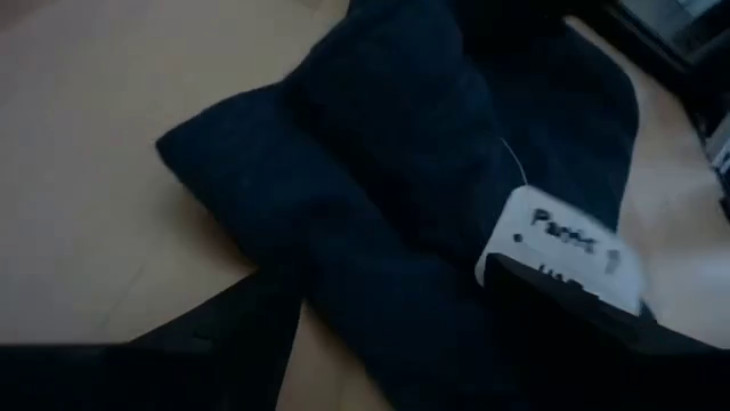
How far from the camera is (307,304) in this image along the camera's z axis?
10.6 cm

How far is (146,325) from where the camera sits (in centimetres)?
8.4

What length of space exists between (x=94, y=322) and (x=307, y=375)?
0.164ft

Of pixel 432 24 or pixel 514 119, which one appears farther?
pixel 514 119

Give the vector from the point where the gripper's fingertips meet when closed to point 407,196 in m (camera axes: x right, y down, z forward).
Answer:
(0.002, -0.023, 0.005)

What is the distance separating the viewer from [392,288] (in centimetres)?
10.7

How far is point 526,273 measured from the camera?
9.1 cm

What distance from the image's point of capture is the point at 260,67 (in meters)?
0.14

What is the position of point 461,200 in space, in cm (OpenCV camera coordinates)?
(2.9, -0.3, 11.4)

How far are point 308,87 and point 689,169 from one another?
348 millimetres

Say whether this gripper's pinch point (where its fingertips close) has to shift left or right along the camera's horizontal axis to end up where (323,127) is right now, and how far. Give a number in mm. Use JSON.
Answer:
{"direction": "left", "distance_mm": 24}

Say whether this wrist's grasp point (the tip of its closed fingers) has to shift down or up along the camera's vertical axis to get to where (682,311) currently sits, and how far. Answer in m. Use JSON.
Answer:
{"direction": "down", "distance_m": 0.035}

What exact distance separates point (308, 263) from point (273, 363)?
2.9 cm

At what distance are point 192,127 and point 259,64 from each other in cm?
5.2

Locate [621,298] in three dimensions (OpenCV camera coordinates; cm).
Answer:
(7.4, 2.6, 10.7)

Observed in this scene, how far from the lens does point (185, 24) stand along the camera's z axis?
0.13m

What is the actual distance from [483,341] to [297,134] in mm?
83

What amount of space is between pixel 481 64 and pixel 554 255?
12.8 centimetres

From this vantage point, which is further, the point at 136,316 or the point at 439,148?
the point at 439,148

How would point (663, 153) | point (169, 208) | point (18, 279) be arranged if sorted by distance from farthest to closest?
point (663, 153) > point (169, 208) > point (18, 279)

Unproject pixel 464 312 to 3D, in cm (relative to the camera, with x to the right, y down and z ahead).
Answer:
(2.9, 3.1, 11.0)

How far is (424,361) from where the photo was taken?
10.5 cm

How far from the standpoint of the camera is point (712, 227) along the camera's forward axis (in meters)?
0.27

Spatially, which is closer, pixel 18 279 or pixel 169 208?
pixel 18 279

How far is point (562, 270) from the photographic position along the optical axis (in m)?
0.11

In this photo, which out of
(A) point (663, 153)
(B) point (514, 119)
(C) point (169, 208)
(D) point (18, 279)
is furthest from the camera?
(A) point (663, 153)

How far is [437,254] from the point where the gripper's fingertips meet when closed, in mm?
14
